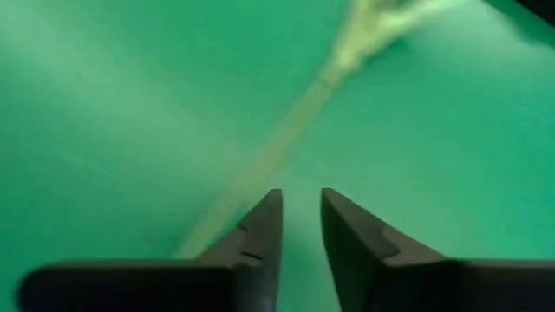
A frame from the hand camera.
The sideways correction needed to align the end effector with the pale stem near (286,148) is 0.4 cm left.
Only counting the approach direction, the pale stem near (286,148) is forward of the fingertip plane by 7.4 cm.
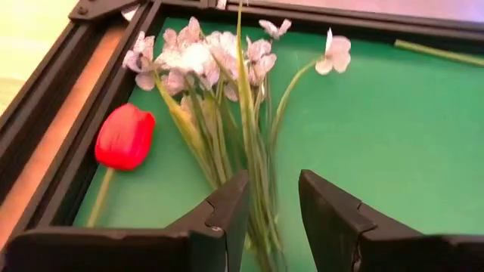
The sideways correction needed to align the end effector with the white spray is 5.0 cm left.
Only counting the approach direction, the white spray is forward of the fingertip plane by 12.2 cm.
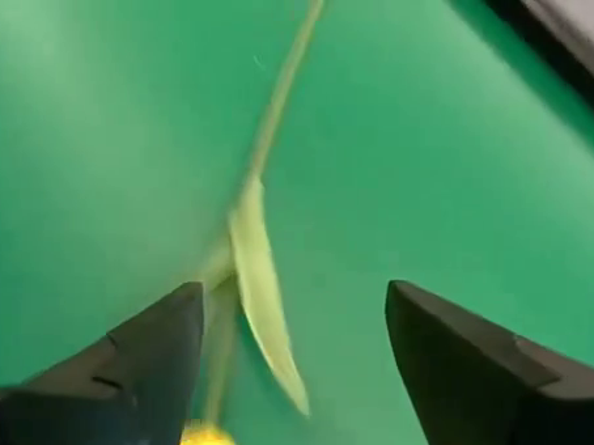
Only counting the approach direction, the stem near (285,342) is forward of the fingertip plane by 7.4 cm.
